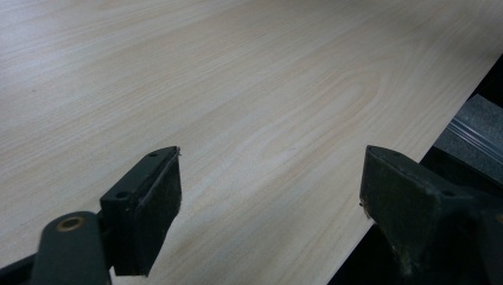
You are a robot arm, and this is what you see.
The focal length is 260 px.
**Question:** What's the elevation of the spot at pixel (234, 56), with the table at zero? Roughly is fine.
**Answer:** approx. 0 millimeters

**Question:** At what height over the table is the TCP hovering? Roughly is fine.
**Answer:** approx. 29 millimeters

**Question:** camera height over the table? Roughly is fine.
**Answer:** approx. 125 millimeters

